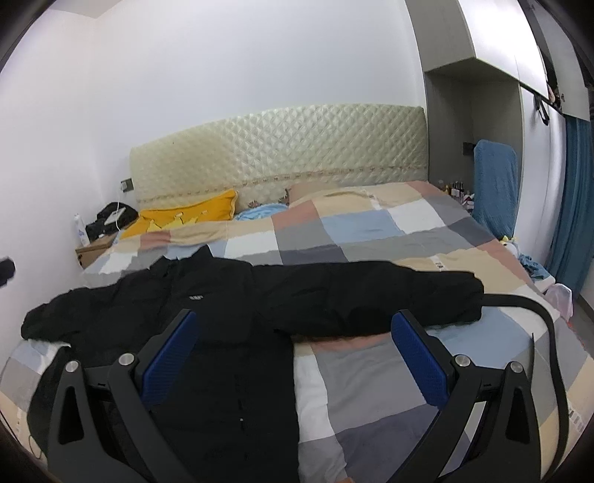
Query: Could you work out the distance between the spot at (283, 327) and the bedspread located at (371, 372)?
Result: around 0.172 meters
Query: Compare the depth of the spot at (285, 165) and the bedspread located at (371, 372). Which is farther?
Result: the spot at (285, 165)
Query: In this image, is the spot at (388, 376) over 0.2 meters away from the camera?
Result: yes
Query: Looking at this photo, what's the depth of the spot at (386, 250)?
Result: around 0.655 meters
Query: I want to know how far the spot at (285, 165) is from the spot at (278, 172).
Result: around 0.052 meters
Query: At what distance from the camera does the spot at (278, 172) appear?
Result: around 1.130 meters
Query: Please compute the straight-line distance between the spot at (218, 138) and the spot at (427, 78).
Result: around 1.221 meters
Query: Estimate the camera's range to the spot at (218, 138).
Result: around 1.061 meters
